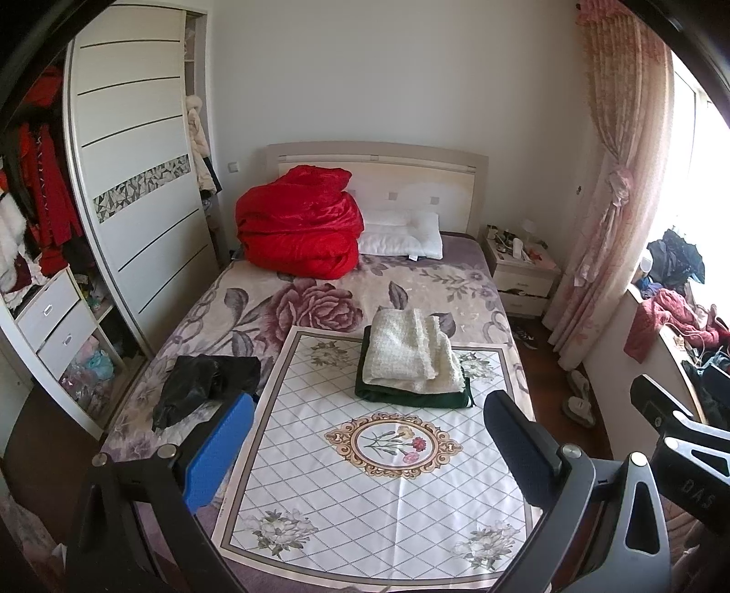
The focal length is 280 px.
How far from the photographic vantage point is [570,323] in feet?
4.456

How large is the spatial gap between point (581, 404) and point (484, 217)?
52.33 inches

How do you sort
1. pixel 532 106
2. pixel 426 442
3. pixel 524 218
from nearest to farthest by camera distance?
pixel 426 442 < pixel 532 106 < pixel 524 218

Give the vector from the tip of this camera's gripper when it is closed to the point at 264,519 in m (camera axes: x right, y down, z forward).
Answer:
(-0.244, 0.468, 0.373)

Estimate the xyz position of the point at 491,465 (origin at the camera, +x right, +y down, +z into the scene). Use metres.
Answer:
(0.344, 0.427, 0.631)

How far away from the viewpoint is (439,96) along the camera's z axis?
4.169 ft

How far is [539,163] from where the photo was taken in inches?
55.48

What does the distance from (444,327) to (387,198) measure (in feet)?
3.150

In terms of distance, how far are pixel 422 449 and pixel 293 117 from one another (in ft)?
6.037

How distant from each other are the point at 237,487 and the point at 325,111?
6.095ft

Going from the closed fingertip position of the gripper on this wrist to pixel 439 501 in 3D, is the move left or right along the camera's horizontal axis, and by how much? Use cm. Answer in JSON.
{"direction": "right", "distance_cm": 18.4}

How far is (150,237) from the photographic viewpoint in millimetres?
1272

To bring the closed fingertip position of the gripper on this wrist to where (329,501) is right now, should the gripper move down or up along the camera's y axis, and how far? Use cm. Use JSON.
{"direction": "down", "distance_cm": 43.1}

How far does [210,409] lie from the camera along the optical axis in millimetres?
752

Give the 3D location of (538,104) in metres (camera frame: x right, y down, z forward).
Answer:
(1.101, -1.319, 1.173)

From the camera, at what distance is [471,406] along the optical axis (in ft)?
2.573

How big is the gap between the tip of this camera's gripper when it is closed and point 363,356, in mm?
770

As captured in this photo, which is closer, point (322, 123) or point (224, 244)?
point (322, 123)

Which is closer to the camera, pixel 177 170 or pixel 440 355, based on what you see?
pixel 440 355

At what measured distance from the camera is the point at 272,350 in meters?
0.968

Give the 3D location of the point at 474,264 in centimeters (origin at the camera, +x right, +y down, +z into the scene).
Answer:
(60.0, -25.6, 146.1)

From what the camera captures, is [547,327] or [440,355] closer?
[440,355]

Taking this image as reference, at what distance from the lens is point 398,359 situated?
0.797 meters

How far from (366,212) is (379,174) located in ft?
0.821

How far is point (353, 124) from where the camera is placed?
56.54 inches

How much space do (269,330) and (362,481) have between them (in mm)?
672

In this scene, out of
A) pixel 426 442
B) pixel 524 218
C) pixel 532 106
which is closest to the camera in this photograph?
pixel 426 442
